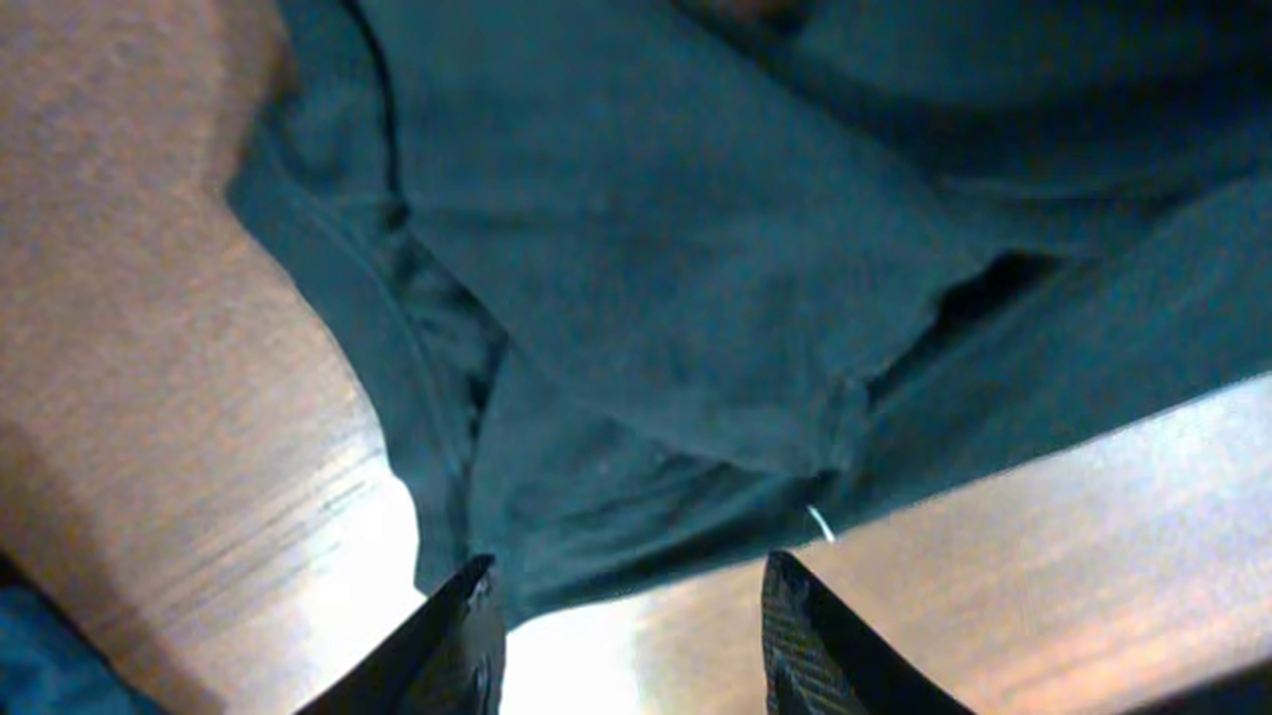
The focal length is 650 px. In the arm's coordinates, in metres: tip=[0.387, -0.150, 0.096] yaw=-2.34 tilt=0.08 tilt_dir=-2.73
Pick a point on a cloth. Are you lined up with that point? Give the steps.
Cloth: at (633, 217)
Where the gripper would land: (610, 307)
Error right in the picture ≈ 0.006 m
Error up in the picture ≈ 0.025 m
Picture right, in the arm's axes = (cos(yaw), sin(yaw)) = (cos(-2.34), sin(-2.34)) = (-0.696, -0.718)
Picture up, in the arm's axes = (-sin(yaw), cos(yaw)) = (0.718, -0.696)
Move = error right × picture right + error up × picture up = 0.006 × (-0.696, -0.718) + 0.025 × (0.718, -0.696) = (0.014, -0.022) m
Goal = tip + move = (0.387, -0.150) + (0.014, -0.022) = (0.401, -0.172) m
Distance to move = √(0.014² + (-0.022)²) = 0.026 m
Lined up (within 0.02 m)? 0.026 ≥ 0.02, so no
